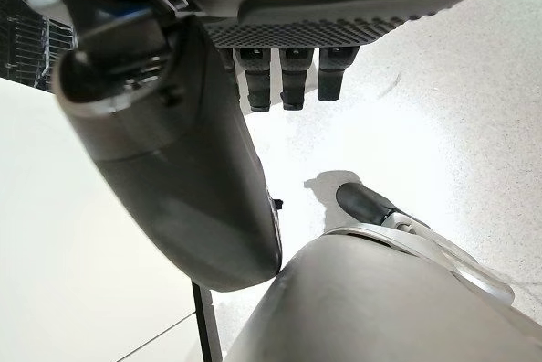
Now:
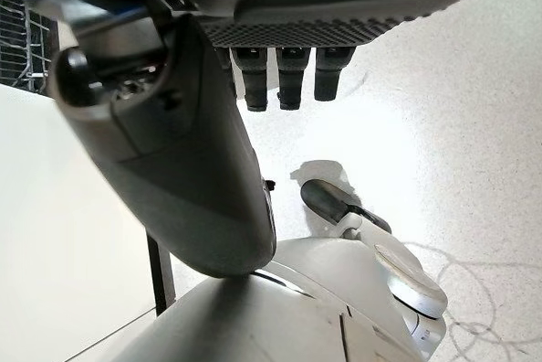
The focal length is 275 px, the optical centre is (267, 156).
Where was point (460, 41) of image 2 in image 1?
[497, 38]
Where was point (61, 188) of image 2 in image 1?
[110, 194]
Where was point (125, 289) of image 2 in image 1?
[167, 292]
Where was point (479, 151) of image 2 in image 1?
[524, 149]
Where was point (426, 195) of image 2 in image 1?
[469, 196]
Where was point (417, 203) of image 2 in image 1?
[460, 205]
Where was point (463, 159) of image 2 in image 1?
[508, 158]
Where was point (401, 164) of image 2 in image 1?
[440, 165]
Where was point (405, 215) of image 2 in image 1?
[448, 217]
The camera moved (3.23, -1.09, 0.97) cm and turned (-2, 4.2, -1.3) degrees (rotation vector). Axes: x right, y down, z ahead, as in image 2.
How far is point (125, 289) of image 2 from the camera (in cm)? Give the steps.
Same point in image 1: (167, 292)
Lens distortion: small
Corrected for the turn = (167, 292) rotated by (2, -4.2, 1.3) degrees = (142, 282)
Disparity in x = 142 - 125 = 17 px
Pixels from centre = 142 - 267 = -125 px
Depth = (focal length * move right - pixels from centre * move ahead) / disparity = (275 * 3.23 - (-125) * 0.97) / 17 = (888.25 - (-121.25)) / 17 = 1009.5 / 17 = 59.4 cm
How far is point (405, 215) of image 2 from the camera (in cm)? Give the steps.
Same point in image 1: (448, 217)
Lens distortion: small
Corrected for the turn = (448, 217) rotated by (2, -4.2, 1.3) degrees = (418, 208)
Disparity in x = 418 - 405 = 13 px
Pixels from centre = 418 - 267 = 151 px
Depth = (focal length * move right - pixels from centre * move ahead) / disparity = (275 * 3.23 - 151 * 0.97) / 13 = (888.25 - 146.47) / 13 = 741.78 / 13 = 57.1 cm
